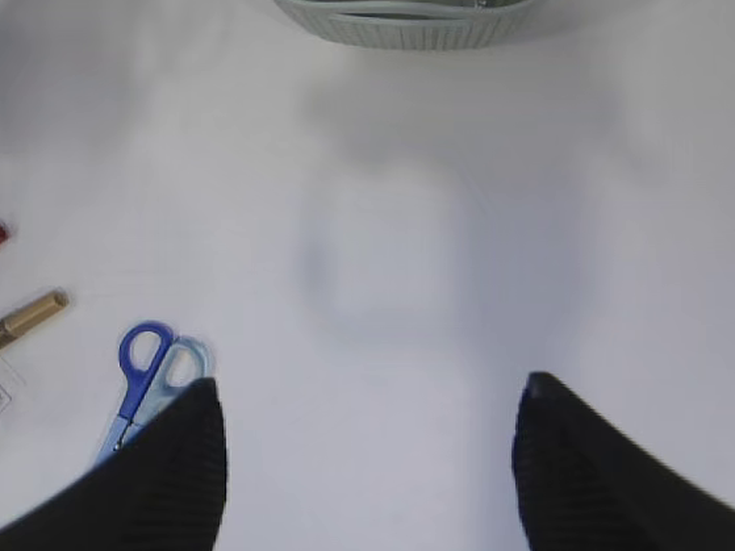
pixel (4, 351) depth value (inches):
15.4
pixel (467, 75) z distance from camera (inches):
14.3
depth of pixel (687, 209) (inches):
13.8
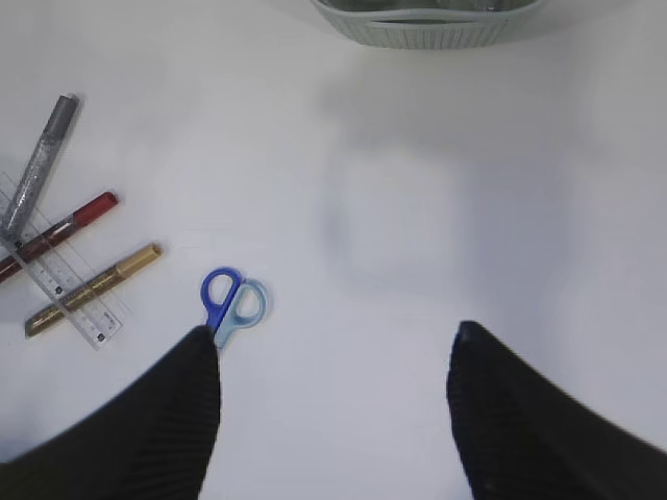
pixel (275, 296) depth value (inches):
15.0
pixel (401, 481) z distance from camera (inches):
14.3
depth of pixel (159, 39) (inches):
15.7
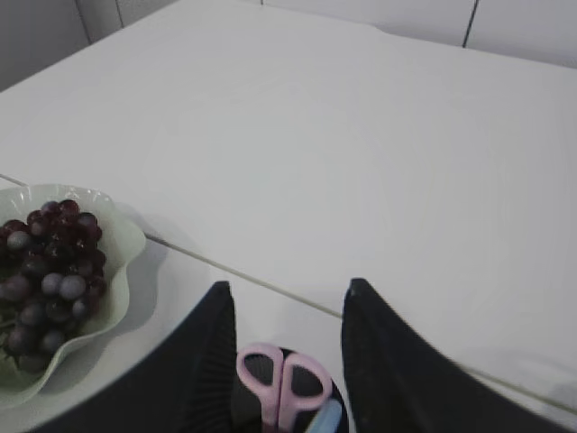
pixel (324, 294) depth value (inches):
15.6
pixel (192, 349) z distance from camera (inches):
3.3
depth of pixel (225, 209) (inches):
18.9
